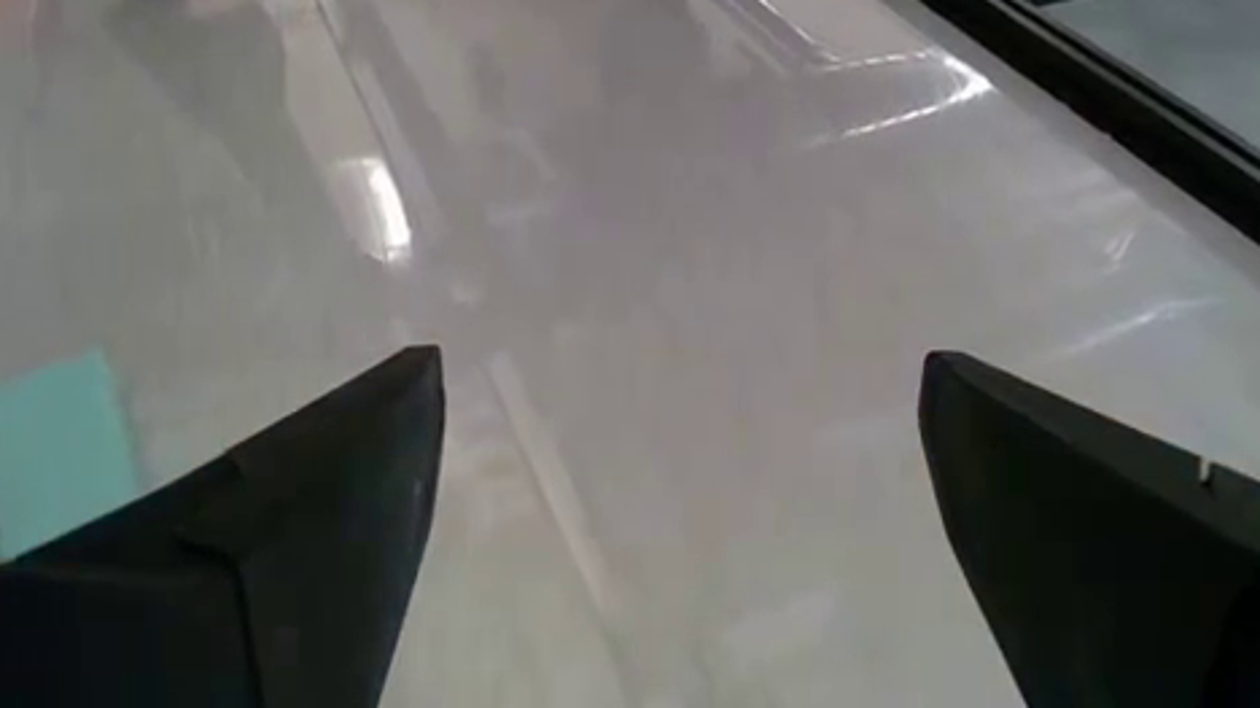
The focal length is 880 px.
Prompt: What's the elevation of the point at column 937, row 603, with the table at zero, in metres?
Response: Roughly 0.000m.

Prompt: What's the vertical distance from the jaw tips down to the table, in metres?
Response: Roughly 0.118m.

